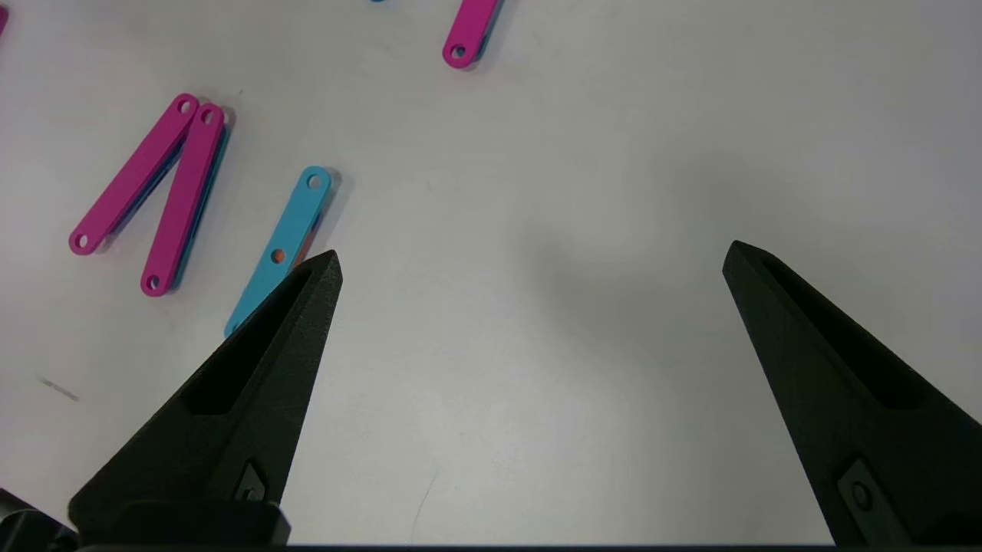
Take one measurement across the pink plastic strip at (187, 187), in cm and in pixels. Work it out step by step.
True size ≈ 12.8 cm
Opposite edges: (152, 296), (214, 105)
Size in pixels = sqrt((214 - 152)^2 + (296 - 105)^2) = 201 px
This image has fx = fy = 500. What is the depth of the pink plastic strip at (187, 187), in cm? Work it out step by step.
Distance = focal length * true size / size in pixels = 500 * 12.8 / 201 = 31.8 cm
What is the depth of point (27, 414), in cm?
33.1
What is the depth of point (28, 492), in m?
0.324
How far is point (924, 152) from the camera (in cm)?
25.9
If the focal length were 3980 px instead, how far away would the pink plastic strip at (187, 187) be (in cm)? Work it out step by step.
Distance = focal length * true size / size in pixels = 3980 * 12.8 / 201 = 253.5 cm
